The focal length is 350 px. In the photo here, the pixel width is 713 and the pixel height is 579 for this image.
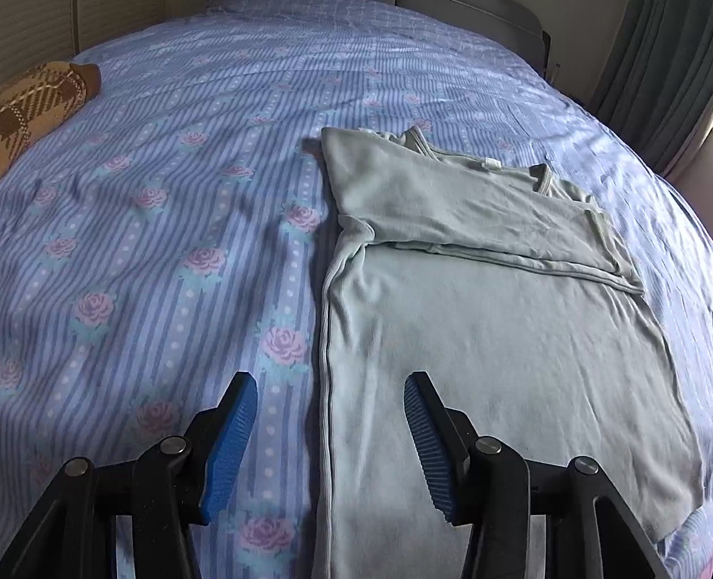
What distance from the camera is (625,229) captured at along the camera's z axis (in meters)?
0.345

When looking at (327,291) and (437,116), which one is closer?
(327,291)

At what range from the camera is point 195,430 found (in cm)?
7.9

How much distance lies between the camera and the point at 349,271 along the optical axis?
0.630 ft

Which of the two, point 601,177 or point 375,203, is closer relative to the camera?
point 375,203

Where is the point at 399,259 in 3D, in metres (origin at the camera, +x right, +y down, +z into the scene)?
(0.027, -0.018, 0.214)

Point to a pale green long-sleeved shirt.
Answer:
[494, 337]

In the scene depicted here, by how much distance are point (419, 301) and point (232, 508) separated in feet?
0.474

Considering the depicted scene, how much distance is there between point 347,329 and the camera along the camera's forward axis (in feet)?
0.570

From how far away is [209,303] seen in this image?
16.1 cm

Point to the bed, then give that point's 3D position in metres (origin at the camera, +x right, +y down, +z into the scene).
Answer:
(109, 258), at (-0.140, -0.018, 0.161)

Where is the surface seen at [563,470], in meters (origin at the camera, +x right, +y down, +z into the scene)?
(0.054, 0.046, 0.069)

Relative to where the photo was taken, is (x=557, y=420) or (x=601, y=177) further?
(x=601, y=177)

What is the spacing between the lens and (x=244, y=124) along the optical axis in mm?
272

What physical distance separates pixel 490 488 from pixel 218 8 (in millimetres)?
1625

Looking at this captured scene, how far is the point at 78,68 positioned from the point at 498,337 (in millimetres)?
507

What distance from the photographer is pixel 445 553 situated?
12.0cm

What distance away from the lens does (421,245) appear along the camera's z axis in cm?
22.4

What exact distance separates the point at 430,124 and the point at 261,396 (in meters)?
0.322
